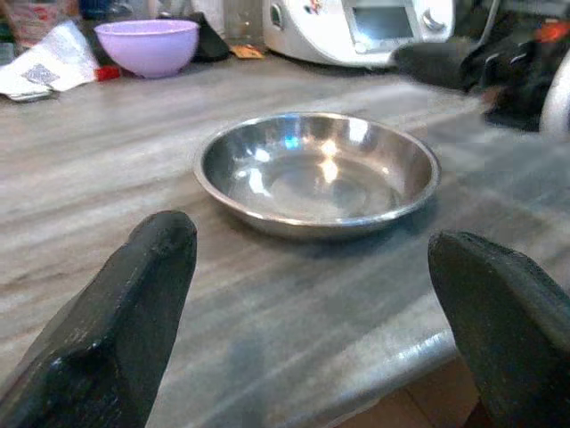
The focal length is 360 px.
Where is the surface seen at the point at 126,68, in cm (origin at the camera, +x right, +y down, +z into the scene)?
(-22.6, -19.9, 49.6)

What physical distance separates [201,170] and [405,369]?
153mm

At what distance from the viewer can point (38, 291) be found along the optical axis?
0.180m

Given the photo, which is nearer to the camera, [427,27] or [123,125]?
[123,125]

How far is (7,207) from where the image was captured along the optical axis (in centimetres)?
24.3

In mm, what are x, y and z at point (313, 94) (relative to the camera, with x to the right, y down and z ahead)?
(29, -147, 451)

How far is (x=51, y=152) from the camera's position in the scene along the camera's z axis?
31.5cm

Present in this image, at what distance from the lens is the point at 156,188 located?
263 mm

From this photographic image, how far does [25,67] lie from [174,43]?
0.187 meters

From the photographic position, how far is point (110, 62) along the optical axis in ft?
1.693

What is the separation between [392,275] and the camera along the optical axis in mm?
189

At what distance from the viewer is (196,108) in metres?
0.411

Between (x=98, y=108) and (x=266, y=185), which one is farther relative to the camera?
(x=98, y=108)

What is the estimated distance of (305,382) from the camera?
0.143 metres

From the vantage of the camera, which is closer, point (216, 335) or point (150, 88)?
point (216, 335)

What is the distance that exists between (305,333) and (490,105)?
0.188 metres

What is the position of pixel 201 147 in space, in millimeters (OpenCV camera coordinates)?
(-60, -44, 247)

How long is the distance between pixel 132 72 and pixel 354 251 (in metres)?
0.469

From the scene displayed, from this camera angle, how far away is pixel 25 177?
0.911 feet

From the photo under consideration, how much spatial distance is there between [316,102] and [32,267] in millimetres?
331

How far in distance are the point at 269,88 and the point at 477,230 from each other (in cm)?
33.6

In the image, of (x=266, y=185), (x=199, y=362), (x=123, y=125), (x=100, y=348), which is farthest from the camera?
(x=123, y=125)

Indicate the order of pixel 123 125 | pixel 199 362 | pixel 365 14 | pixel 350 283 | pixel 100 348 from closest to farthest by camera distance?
pixel 100 348, pixel 199 362, pixel 350 283, pixel 123 125, pixel 365 14
